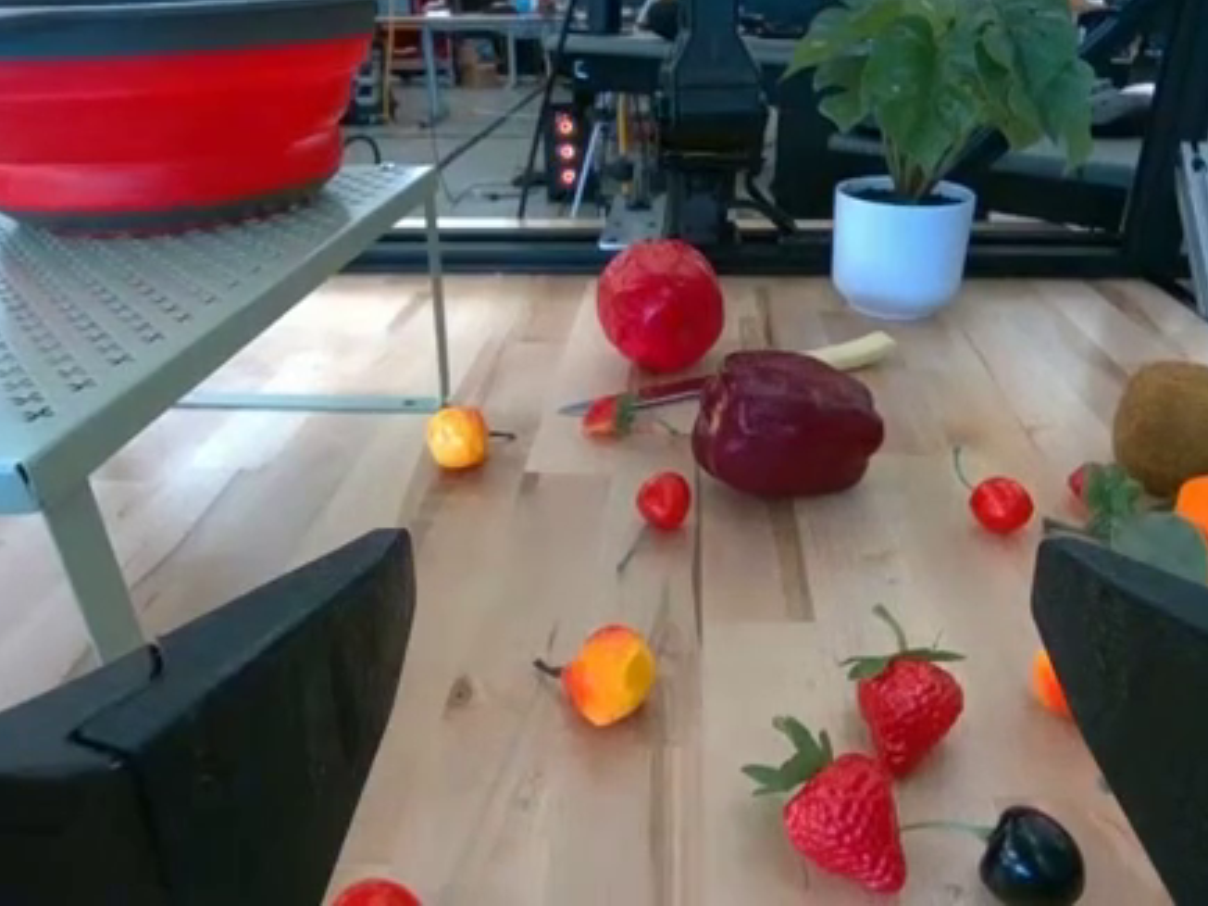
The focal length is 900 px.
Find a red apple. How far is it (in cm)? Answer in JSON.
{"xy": [659, 304], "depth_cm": 53.2}
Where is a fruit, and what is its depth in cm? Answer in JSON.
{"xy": [612, 676], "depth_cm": 29.3}
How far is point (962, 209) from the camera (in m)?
0.627
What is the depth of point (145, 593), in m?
0.371
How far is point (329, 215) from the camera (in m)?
0.372
